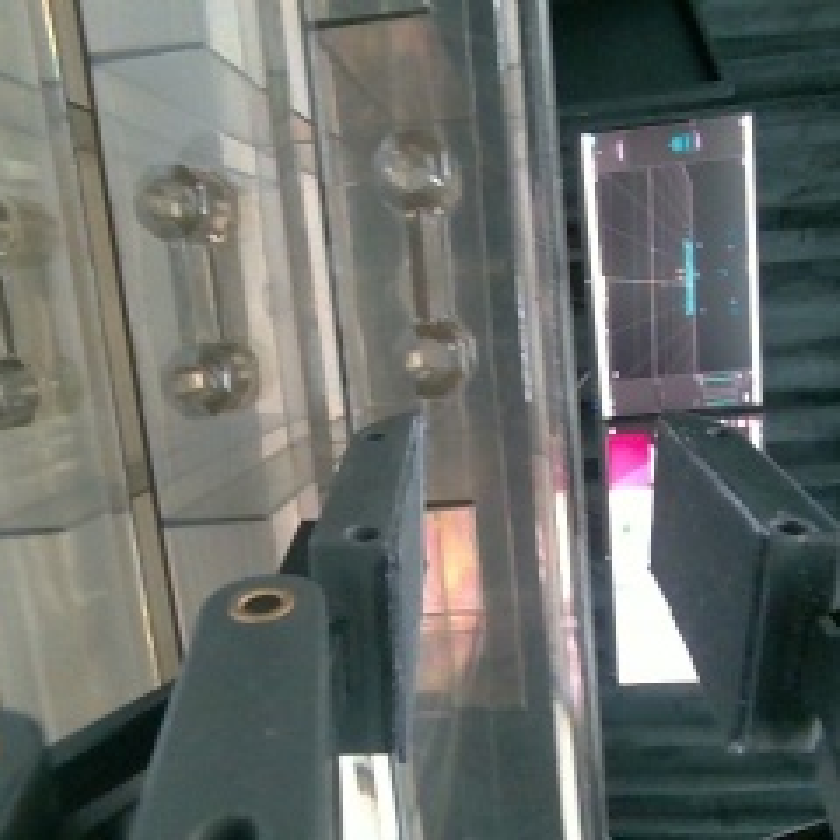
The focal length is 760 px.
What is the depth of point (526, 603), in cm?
9.9
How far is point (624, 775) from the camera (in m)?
2.176
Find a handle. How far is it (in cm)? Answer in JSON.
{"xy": [418, 264], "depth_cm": 9.4}
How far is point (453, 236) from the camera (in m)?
0.092
